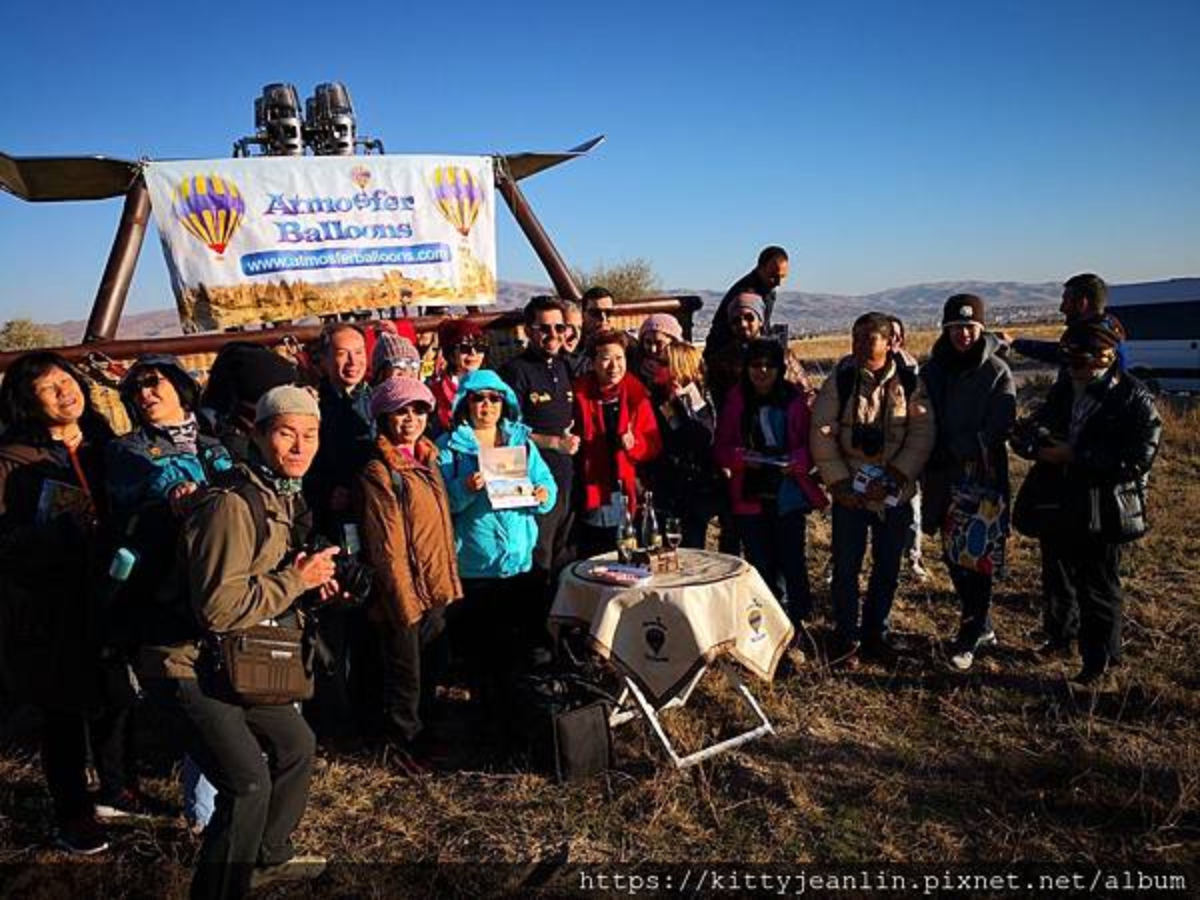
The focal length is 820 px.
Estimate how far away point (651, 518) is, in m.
4.535
